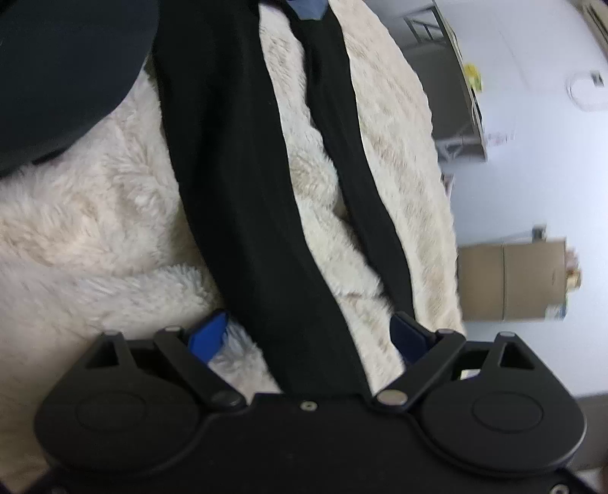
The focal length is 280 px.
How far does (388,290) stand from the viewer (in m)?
0.37

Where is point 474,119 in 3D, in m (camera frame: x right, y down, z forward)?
(0.809, -0.648, 1.117)

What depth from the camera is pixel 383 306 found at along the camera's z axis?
1.184ft

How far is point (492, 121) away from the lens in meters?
1.42

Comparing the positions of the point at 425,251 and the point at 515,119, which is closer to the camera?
the point at 425,251

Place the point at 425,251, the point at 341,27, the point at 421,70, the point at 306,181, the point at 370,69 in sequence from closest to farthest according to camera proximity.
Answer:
1. the point at 306,181
2. the point at 341,27
3. the point at 370,69
4. the point at 425,251
5. the point at 421,70

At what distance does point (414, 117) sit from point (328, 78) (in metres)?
0.50

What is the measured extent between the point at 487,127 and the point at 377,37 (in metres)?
1.31

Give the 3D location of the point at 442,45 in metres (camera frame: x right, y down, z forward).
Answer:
(0.935, -1.449, 1.435)

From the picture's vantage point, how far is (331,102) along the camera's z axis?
13.80 inches

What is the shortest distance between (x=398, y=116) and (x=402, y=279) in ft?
1.28

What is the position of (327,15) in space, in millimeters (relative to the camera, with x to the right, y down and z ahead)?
(31, -419, 373)

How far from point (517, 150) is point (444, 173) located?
0.55 metres

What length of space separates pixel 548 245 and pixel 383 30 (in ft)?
3.89

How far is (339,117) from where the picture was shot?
36.1 centimetres

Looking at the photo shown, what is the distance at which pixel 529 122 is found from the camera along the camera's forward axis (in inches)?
49.87

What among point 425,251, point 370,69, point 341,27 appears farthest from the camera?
point 425,251

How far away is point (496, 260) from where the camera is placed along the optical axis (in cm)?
118.3

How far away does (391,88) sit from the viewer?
1.846ft

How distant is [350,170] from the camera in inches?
14.03

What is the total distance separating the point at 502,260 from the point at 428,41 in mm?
1593

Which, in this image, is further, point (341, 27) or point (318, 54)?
point (341, 27)

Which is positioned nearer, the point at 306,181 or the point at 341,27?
the point at 306,181
